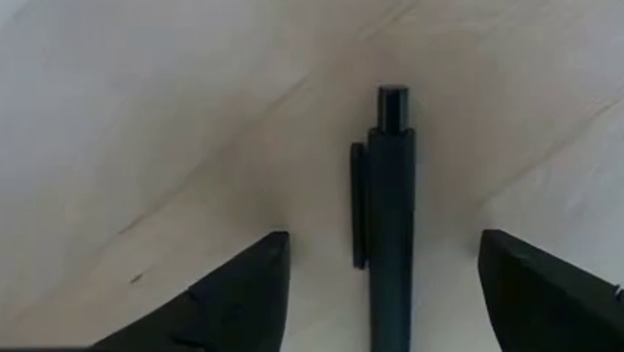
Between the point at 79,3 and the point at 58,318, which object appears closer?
the point at 79,3

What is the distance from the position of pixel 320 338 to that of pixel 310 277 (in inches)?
0.71

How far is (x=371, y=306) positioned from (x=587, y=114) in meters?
0.07

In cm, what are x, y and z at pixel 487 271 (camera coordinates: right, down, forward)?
(3.8, 2.1, 9.8)

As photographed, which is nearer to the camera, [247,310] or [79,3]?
[247,310]

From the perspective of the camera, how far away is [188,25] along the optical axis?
9.7 cm

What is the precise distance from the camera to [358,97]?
10.0 cm

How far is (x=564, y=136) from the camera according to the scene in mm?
101

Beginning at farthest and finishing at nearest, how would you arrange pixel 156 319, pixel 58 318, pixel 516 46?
pixel 58 318, pixel 516 46, pixel 156 319

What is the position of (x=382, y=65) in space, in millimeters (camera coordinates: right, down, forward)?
(15, -23, 98)

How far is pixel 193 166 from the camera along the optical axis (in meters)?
0.11

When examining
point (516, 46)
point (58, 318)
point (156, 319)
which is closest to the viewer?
point (156, 319)

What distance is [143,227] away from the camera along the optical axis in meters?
0.11

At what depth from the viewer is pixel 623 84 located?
0.10 metres

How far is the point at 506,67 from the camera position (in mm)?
97

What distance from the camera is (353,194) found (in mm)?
105

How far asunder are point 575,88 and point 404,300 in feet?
0.20

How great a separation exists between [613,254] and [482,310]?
0.115ft

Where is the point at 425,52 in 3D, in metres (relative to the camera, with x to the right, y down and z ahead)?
(0.024, -0.026, 0.097)

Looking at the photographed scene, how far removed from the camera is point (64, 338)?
123 millimetres

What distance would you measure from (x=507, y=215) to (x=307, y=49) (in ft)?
0.20

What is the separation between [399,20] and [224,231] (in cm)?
6.2

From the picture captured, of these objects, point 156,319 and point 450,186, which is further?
point 450,186
